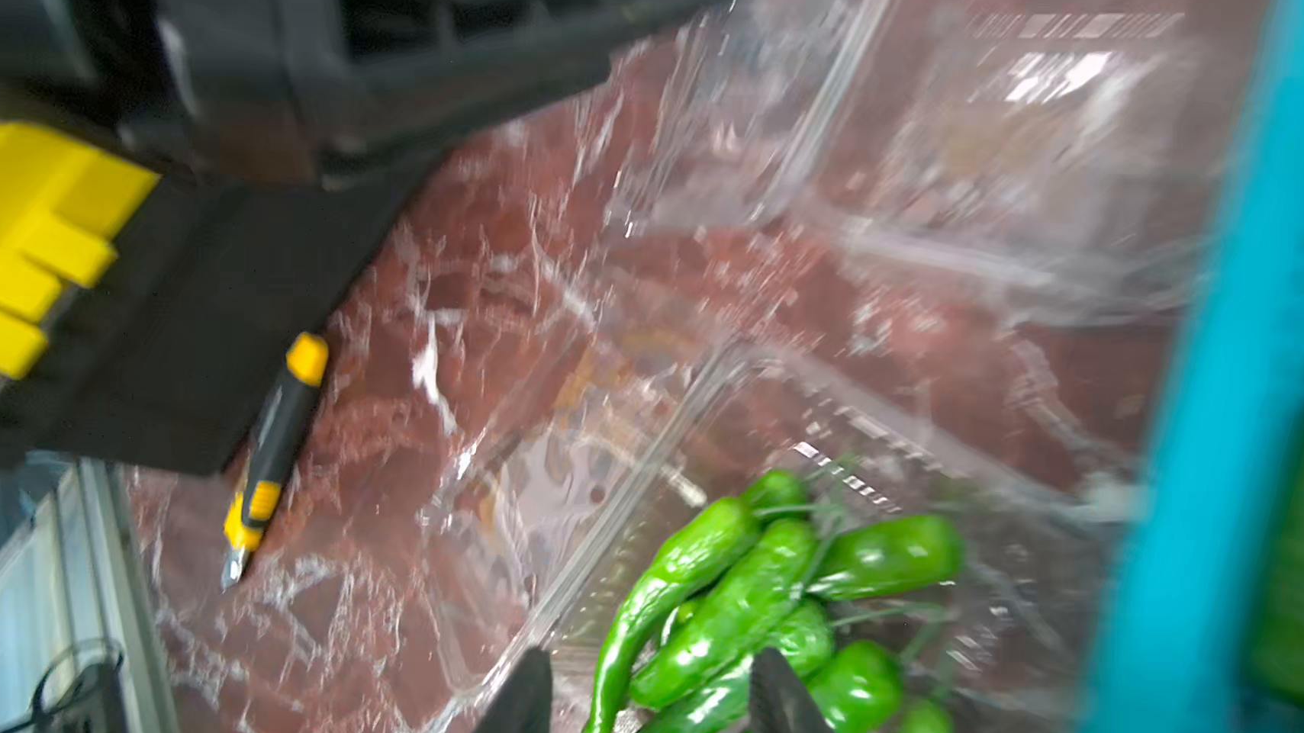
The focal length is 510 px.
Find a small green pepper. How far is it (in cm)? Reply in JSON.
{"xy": [758, 592], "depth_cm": 17.9}
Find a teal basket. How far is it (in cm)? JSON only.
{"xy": [1180, 643], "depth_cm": 8.5}
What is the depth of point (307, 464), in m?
0.349
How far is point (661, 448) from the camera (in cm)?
25.1
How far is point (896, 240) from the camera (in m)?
0.241
